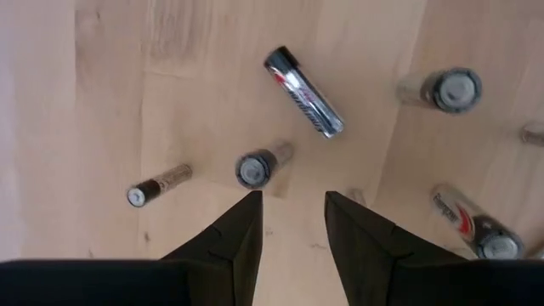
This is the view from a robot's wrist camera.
1. With view-space z negative in front of the camera, would the small battery seen at (444, 90) or the silvery cylindrical battery seen at (282, 65) have a z of greater magnitude? Answer the small battery seen at (444, 90) or the silvery cylindrical battery seen at (282, 65).
the silvery cylindrical battery
2. If someone behind the camera can't find the silvery cylindrical battery seen at (282, 65), should I say check to the right or left of the small battery seen at (444, 90)?
left
3. With x set to the small battery seen at (444, 90)'s center column, would img[:, x:] contain the silvery cylindrical battery seen at (282, 65)'s center?
no
